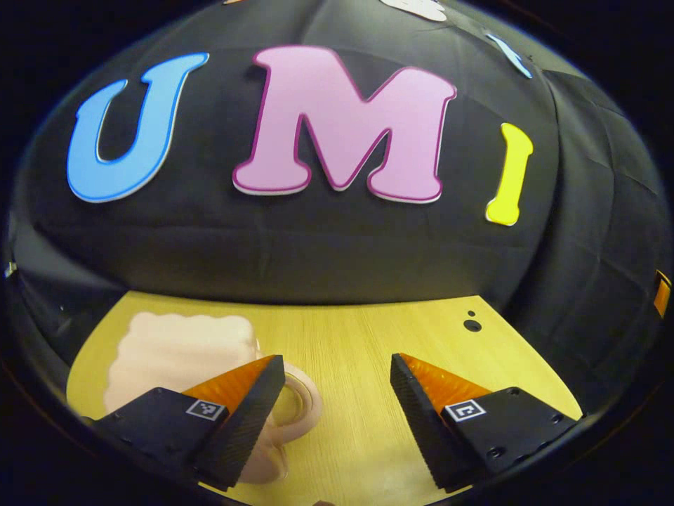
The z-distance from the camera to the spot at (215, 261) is 0.405 m.
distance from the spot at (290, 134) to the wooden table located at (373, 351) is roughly 0.479 m
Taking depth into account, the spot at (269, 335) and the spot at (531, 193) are 0.816 m apart.
